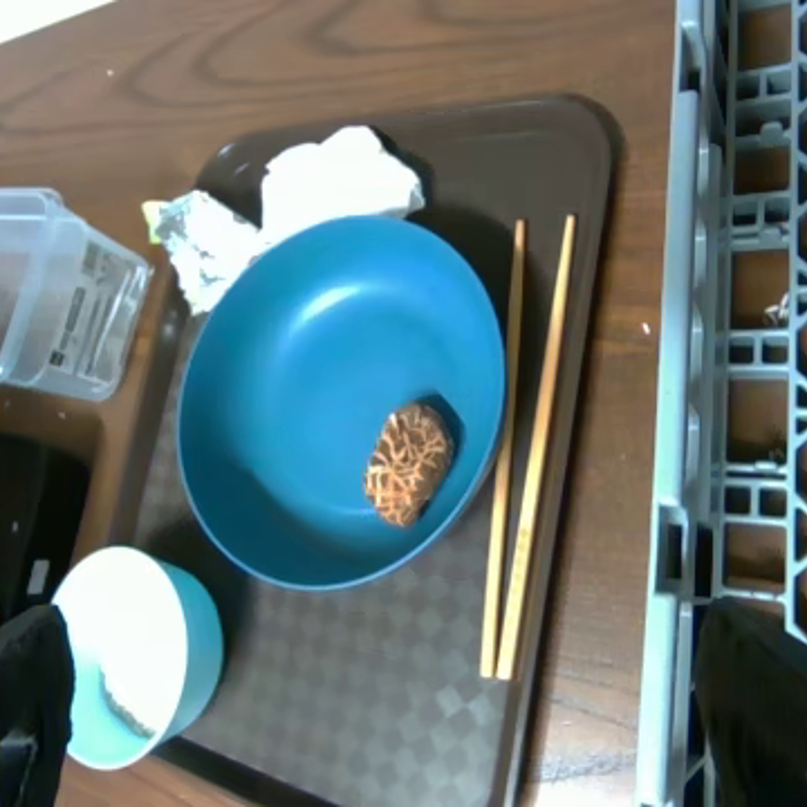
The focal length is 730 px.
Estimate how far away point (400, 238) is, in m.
0.397
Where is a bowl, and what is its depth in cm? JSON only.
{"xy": [348, 332], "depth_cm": 44.3}
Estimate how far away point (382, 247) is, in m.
0.410
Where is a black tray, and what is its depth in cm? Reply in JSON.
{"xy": [355, 718], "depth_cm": 38.6}
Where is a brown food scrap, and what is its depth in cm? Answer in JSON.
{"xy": [409, 462], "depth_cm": 37.8}
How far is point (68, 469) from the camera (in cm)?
51.4
